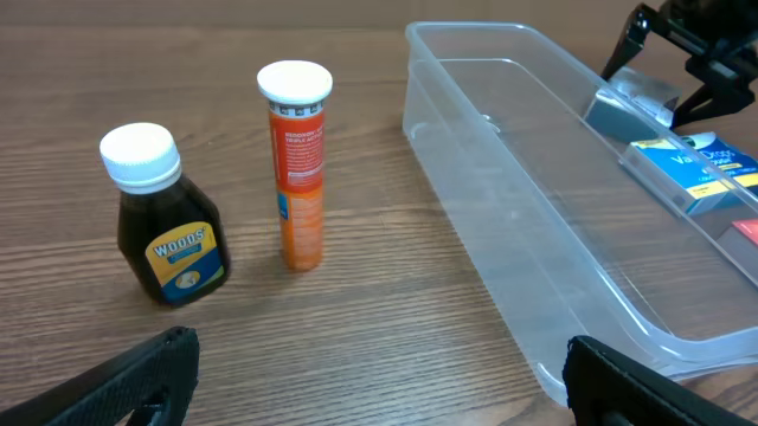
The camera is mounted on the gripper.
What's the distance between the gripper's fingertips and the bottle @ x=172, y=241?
150 mm.
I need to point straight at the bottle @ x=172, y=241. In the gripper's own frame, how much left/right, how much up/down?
108 mm to the left, 28 mm down.
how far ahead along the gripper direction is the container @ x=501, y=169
148 mm.
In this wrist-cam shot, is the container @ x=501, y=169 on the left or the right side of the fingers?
Right.
